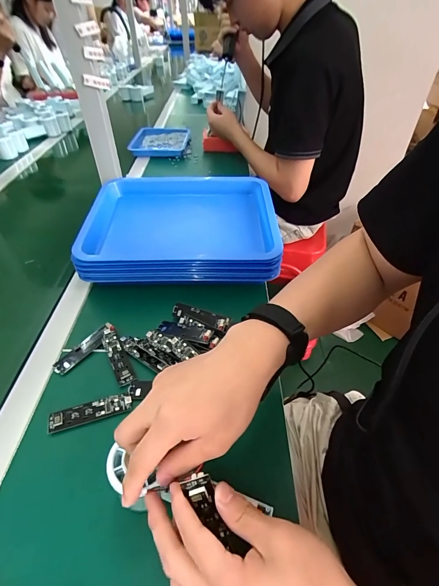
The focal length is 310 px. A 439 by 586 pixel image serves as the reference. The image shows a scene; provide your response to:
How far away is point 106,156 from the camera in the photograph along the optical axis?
696 mm

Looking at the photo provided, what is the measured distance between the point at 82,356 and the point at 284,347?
11.25 inches

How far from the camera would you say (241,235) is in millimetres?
656

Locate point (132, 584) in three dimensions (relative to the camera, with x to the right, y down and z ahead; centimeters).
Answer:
(-7.5, 25.0, 26.8)

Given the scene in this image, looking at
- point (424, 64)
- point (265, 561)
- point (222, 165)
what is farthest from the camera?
point (424, 64)

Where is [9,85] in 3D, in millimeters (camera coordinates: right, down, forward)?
(-899, -887, 1343)

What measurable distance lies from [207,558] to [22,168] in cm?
106.6

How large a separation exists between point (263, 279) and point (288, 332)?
0.747 feet

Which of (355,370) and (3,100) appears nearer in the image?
(355,370)

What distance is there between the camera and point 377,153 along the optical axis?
1438 millimetres

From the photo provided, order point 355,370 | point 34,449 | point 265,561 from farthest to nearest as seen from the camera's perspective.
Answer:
point 355,370, point 34,449, point 265,561

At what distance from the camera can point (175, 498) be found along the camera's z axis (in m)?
0.239

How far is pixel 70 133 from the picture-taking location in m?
1.115

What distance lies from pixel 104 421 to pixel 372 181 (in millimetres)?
1611

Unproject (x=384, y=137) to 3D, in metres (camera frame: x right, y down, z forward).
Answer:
(0.722, -0.681, 1.376)

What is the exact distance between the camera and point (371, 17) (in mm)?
962

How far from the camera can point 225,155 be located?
96.0 centimetres

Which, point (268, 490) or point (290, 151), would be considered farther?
point (290, 151)

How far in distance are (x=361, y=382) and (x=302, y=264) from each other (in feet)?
1.512

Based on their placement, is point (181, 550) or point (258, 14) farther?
point (258, 14)

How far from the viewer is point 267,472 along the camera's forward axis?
1.224ft

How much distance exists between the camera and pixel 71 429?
0.354m

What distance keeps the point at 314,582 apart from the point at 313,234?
95.9 cm
